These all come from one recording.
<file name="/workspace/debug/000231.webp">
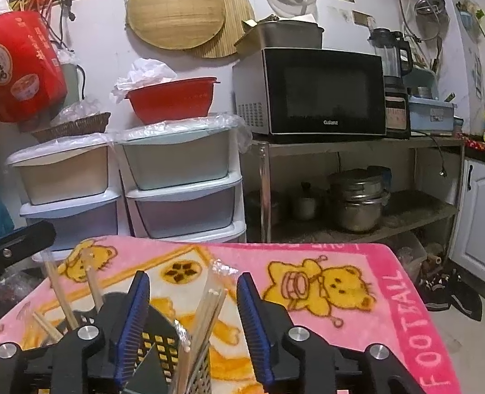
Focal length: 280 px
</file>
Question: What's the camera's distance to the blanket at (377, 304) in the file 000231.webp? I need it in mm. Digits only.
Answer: 422

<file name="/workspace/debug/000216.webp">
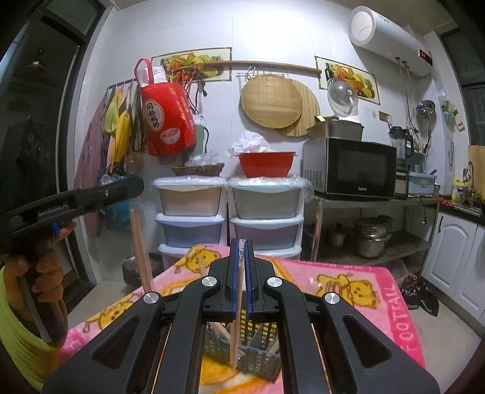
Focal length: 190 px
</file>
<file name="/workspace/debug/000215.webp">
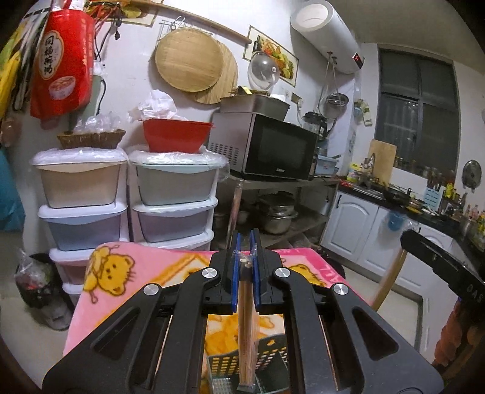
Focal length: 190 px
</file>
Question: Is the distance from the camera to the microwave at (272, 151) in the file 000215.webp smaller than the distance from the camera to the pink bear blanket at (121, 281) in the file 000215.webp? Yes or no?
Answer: no

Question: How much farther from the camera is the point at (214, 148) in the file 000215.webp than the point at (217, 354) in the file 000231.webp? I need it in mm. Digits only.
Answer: 569

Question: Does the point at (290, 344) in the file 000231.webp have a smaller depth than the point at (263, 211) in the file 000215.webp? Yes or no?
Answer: yes

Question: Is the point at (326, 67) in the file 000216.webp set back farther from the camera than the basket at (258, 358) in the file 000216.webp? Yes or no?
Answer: yes

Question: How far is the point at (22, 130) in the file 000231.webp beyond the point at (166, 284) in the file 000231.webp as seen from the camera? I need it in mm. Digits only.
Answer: 288

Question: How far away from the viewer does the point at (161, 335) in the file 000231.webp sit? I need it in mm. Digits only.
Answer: 245

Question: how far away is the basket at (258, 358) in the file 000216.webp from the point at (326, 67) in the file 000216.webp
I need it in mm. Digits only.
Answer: 1553

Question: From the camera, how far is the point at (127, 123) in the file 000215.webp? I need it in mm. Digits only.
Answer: 564

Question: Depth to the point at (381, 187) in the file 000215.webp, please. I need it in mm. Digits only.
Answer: 1433

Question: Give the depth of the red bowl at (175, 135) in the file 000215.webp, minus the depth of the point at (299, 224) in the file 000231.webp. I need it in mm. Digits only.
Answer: -498

